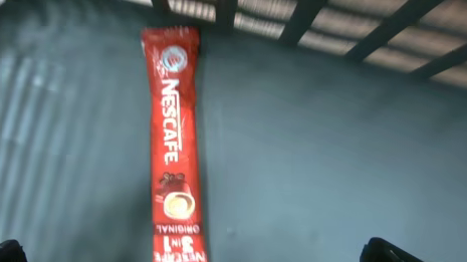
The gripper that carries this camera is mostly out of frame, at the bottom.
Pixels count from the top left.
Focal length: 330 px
How far does the arm still need to advance before the fingertips are even with the red packet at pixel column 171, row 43? No need to be exact. Tell me briefly.
Estimated 13 centimetres.
How far does the arm still need to advance before the fingertips are even with the basket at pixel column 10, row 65? No need to be exact. Tell me briefly.
Estimated 14 centimetres.
how far left right up down to get on the red packet
No need to be exact. Answer in a sentence.
You'd go 1 centimetre left and 4 centimetres up.
Compute the lateral displacement of the basket from the center of the fingertips. No need to be exact. Answer in a sentence.
My estimate is 12 centimetres left.
